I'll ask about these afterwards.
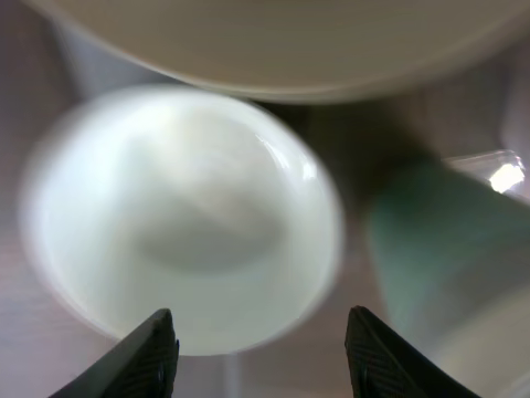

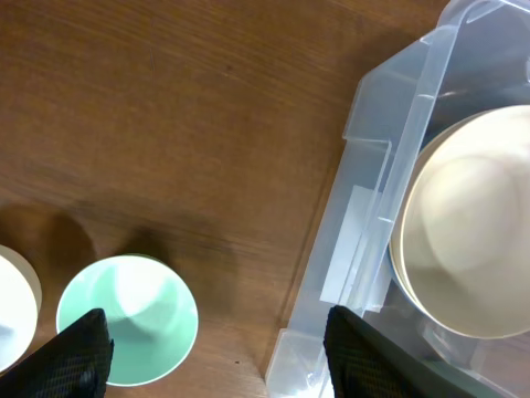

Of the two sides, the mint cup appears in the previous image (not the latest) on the right.
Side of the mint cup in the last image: left.
